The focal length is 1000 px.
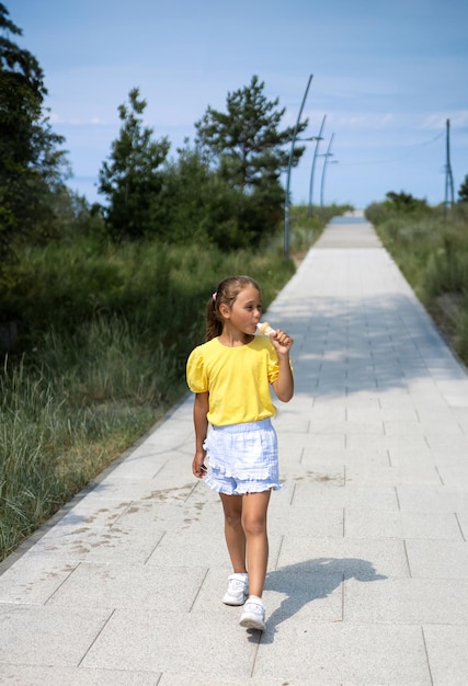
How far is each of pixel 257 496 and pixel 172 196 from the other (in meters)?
27.5

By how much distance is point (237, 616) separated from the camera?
403cm

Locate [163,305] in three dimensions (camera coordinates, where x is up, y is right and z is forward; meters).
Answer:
(0.46, -0.85, 12.10)

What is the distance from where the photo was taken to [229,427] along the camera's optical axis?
387 cm

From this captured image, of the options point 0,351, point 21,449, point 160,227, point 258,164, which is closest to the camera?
point 21,449

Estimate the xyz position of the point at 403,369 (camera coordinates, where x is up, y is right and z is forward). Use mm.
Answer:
(-294, 1858, 10977)

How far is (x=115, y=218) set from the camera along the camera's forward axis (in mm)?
30078

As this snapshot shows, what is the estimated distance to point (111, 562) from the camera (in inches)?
184

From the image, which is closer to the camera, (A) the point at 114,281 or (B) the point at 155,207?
(A) the point at 114,281

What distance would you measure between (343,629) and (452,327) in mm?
10827

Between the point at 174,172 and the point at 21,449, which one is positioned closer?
the point at 21,449

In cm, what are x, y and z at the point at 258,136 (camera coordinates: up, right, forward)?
(903, 105, 4384)

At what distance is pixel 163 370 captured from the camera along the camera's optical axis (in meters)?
9.57

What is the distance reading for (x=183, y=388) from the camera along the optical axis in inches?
386

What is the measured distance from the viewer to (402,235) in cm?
3291

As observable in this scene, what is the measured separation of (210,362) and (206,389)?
0.40 ft

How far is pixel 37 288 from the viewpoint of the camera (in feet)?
46.1

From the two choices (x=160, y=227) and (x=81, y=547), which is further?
(x=160, y=227)

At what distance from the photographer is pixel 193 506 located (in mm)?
5672

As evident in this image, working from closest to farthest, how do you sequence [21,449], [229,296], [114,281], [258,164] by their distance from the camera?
[229,296]
[21,449]
[114,281]
[258,164]

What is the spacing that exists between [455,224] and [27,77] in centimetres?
2361

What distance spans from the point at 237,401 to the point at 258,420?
110 mm

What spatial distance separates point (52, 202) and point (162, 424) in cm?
1739
